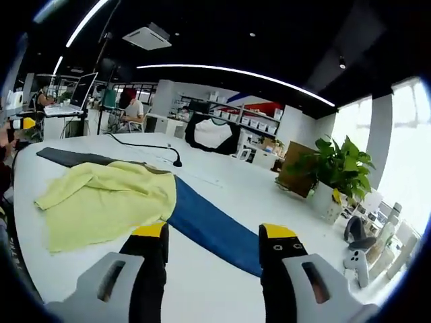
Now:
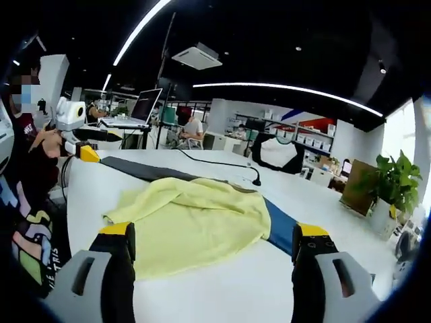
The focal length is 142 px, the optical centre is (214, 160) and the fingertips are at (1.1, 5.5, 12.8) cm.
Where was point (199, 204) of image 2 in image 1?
[108, 186]
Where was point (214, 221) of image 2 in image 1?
[118, 201]
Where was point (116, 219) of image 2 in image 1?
[42, 204]
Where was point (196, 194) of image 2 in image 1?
[107, 177]
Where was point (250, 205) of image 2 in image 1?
[157, 186]
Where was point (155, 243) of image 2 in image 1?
[66, 224]
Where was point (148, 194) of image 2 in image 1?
[67, 179]
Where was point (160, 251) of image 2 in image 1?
[69, 229]
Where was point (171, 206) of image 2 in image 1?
[85, 189]
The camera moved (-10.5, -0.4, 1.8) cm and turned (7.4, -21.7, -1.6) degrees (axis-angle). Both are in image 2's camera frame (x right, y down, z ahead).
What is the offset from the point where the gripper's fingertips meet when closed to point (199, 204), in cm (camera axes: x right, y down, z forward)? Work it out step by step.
Same point in image 1: (108, 186)
Lens distortion: too large to triangulate
Depth ≈ 30.7 cm
Right of the camera ≈ -3.3 cm
Down from the camera ≈ 9.7 cm
Offset = (right, down, depth) − fingertips = (-3.3, 9.7, 30.7) − (1.1, 5.5, 12.8) = (-4.4, 4.2, 17.9) cm
If I closed now, would that point be between the fingertips? no
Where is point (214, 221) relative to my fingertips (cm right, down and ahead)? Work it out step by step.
Same point in image 1: (118, 201)
Lens distortion: too large to triangulate
Depth ≈ 26.7 cm
Right of the camera ≈ 0.0 cm
Down from the camera ≈ 12.1 cm
Offset = (right, down, depth) − fingertips = (0.0, 12.1, 26.7) − (1.1, 5.5, 12.8) = (-1.1, 6.6, 13.9) cm
If I closed now, would that point be between the fingertips? no
